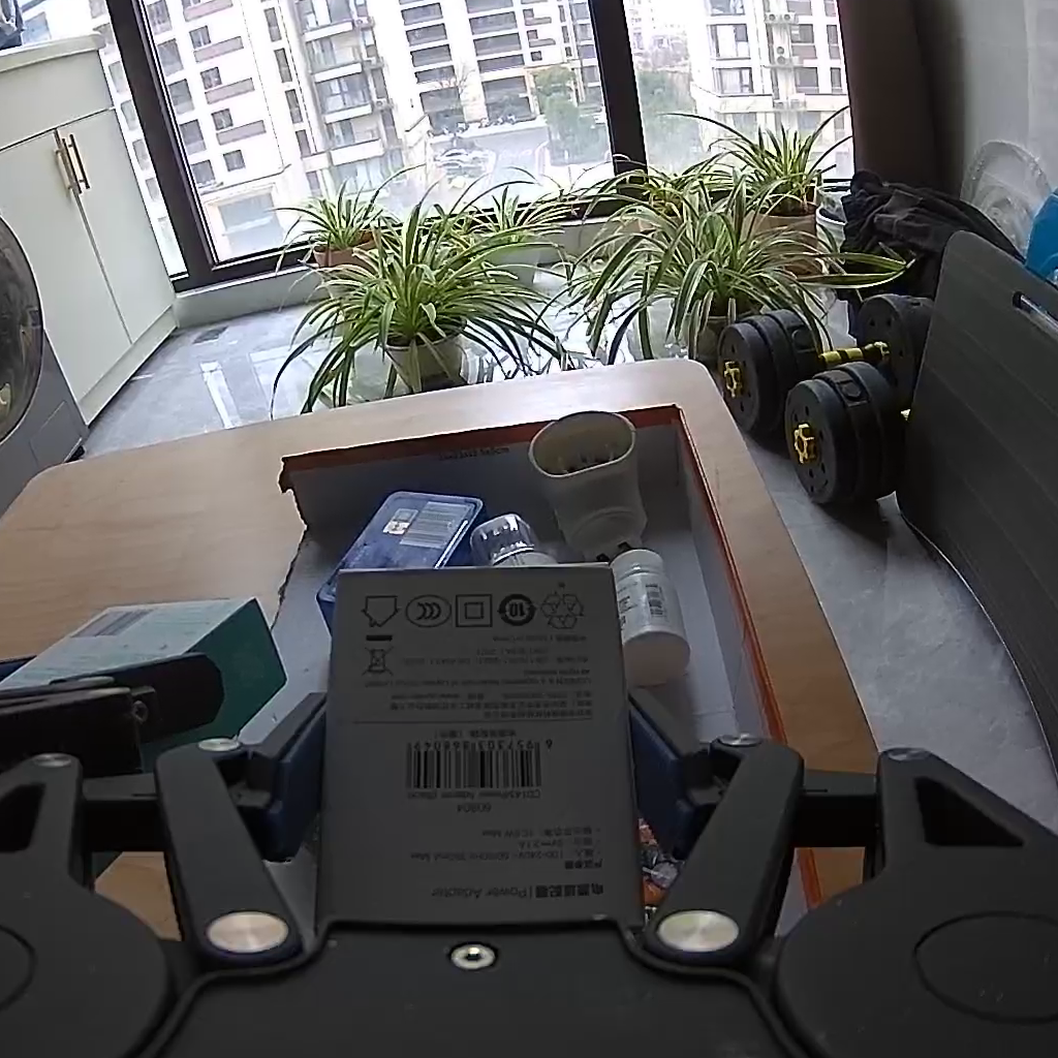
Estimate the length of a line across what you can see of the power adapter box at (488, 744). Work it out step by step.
Real size ≈ 4.9 cm
Opposite edges: (327, 743), (631, 746)
Apparent size = sqrt((631 - 327)^2 + (746 - 743)^2) = 304 px
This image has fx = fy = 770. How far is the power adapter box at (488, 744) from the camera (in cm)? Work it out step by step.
Distance from the camera = focal length * real size / apparent size = 770 * 4.9 / 304 = 12.4 cm
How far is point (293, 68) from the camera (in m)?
1.654
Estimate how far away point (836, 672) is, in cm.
29.6
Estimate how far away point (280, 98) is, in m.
1.703
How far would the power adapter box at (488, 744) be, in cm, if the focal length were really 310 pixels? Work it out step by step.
Distance from the camera = focal length * real size / apparent size = 310 * 4.9 / 304 = 5.0 cm
